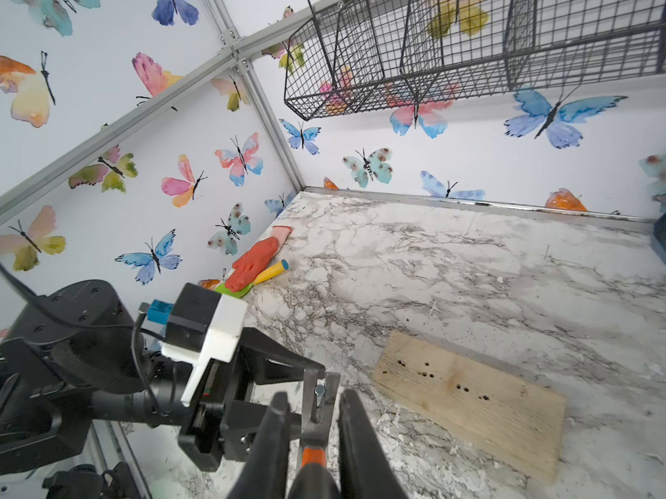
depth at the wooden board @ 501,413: 12.4 inches
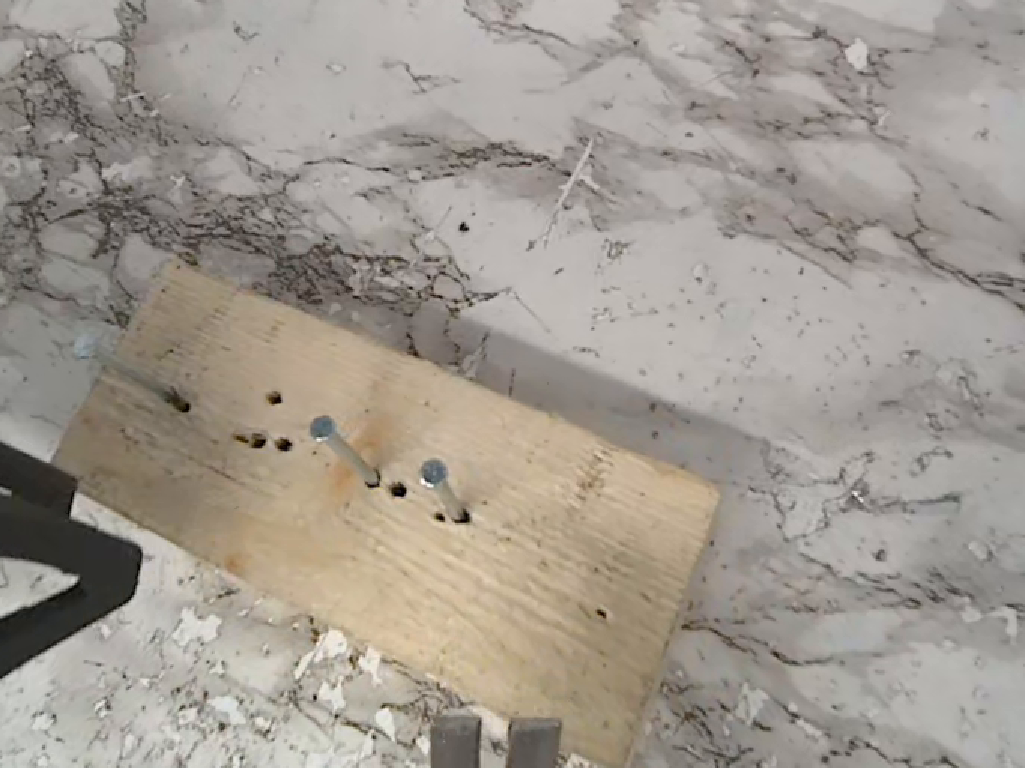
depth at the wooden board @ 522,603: 11.1 inches
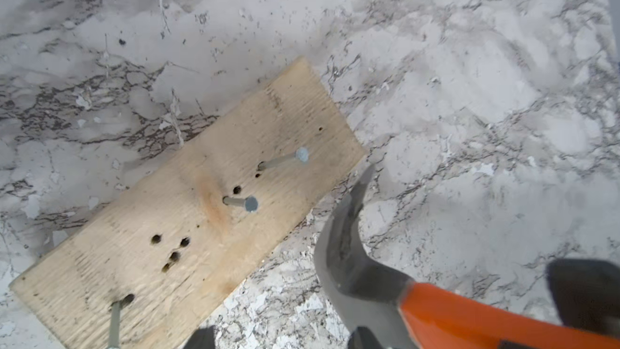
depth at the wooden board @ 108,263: 6.5 inches
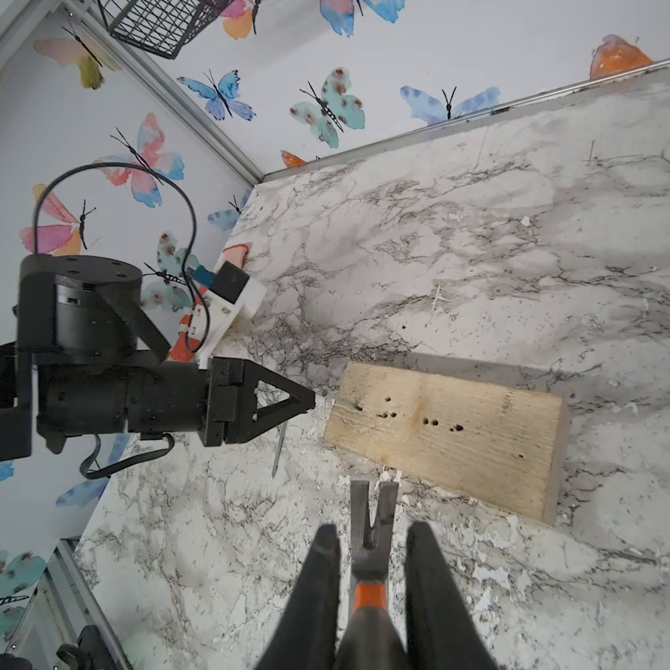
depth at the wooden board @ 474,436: 11.1 inches
